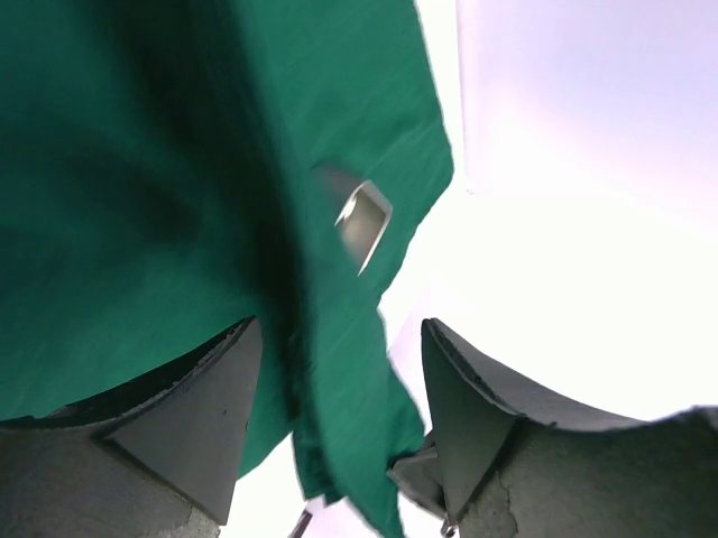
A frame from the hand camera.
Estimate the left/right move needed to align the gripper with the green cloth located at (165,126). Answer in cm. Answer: For the green cloth: 5.6 cm left.
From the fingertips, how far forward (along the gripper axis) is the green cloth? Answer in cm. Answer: Estimated 4.3 cm.
